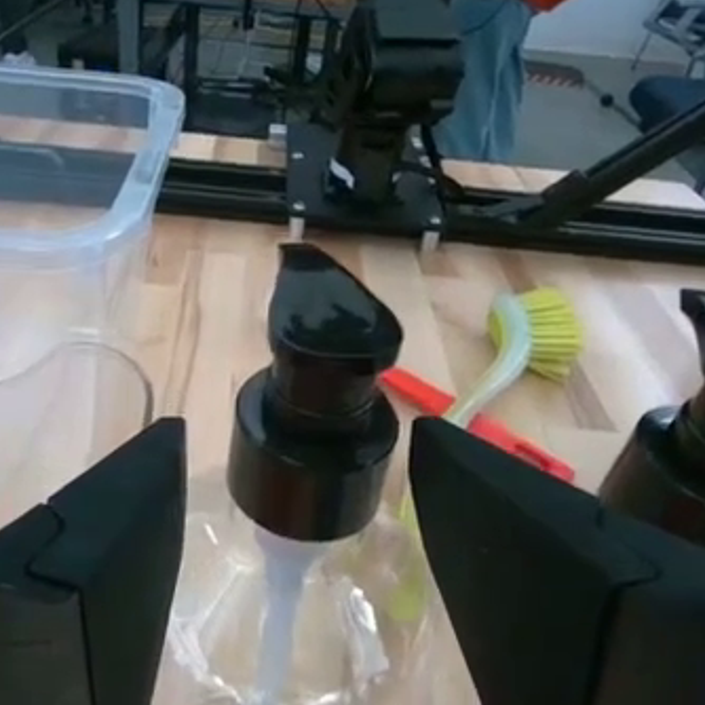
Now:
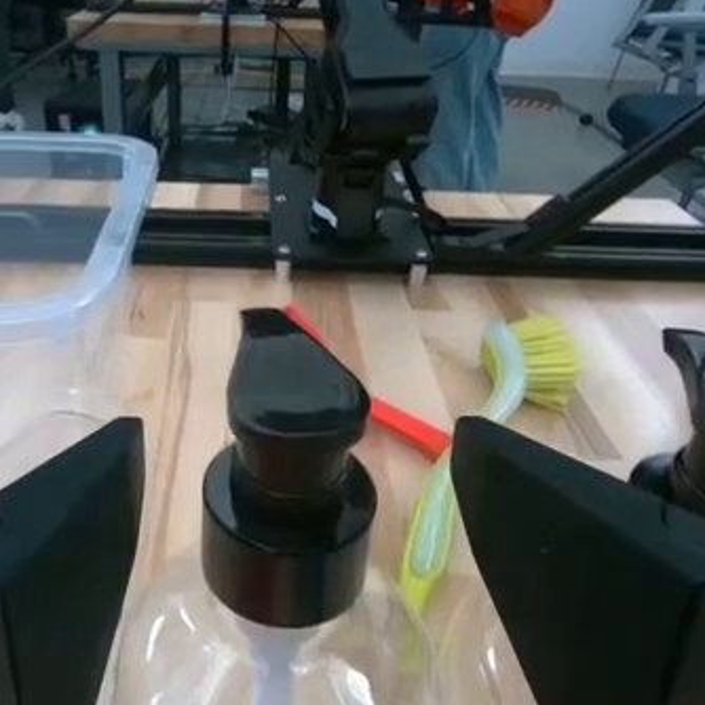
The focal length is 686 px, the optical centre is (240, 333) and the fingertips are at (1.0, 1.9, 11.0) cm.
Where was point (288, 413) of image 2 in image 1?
[326, 336]
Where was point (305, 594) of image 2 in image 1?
[323, 509]
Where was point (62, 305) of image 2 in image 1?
[89, 235]
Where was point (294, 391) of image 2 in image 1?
[332, 318]
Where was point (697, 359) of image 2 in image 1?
out of view
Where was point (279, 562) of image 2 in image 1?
[302, 477]
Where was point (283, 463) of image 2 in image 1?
[316, 383]
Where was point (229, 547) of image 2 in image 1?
[255, 460]
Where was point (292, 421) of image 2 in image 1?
[330, 343]
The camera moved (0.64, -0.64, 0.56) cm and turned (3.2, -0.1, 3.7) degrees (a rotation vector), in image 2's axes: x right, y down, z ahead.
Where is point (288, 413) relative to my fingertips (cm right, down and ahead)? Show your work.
In image 1: (326, 336)
Lens distortion: small
Without the rotation = (326, 336) rotated by (-3.2, 0.1, -3.7) degrees = (329, 369)
Parallax in y = 369 - 413 = -44 px
Pixels from centre = 369 - 333 = 36 px
Depth = (focal length · move down - pixels from centre · move ahead) / parallax = (686 · (-0.64) - 36 · 0.56) / (-44) = (-439.04 - 20.16) / (-44) = -459.2 / (-44) = 10.4 cm
Right of the camera = (x - centre x) · depth / focal length = (288 - 240) · 10.4 / 686 = 0.7 cm
Down from the camera = (y - centre y) · depth / focal length = (413 - 333) · 10.4 / 686 = 1.2 cm
From the fingertips = (right, down, depth) - fingertips = (0.7, 1.2, 10.4) - (1.0, 1.9, 11.0) = (-0.3, -0.7, -0.6) cm
Between the fingers? yes
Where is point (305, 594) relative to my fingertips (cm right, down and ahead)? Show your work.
In image 1: (323, 509)
Lens distortion: small
Without the rotation = (323, 509) rotated by (-3.2, 0.1, -3.7) degrees = (338, 545)
Parallax in y = 545 - 594 = -49 px
Pixels from centre = 545 - 333 = 212 px
Depth = (focal length · move down - pixels from centre · move ahead) / parallax = (686 · (-0.64) - 212 · 0.56) / (-49) = (-439.04 - 118.72) / (-49) = -557.76 / (-49) = 11.4 cm
Right of the camera = (x - centre x) · depth / focal length = (305 - 240) · 11.4 / 686 = 1.1 cm
Down from the camera = (y - centre y) · depth / focal length = (594 - 333) · 11.4 / 686 = 4.3 cm
From the fingertips = (right, down, depth) - fingertips = (1.1, 4.3, 11.4) - (1.0, 1.9, 11.0) = (0.1, 2.4, 0.4) cm
Between the fingers? no
